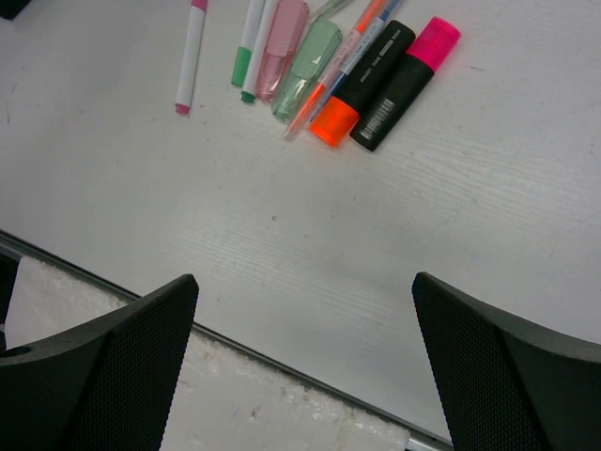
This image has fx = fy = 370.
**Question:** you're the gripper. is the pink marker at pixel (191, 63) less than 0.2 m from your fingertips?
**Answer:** No.

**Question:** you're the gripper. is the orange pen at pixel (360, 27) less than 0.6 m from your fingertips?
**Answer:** Yes.

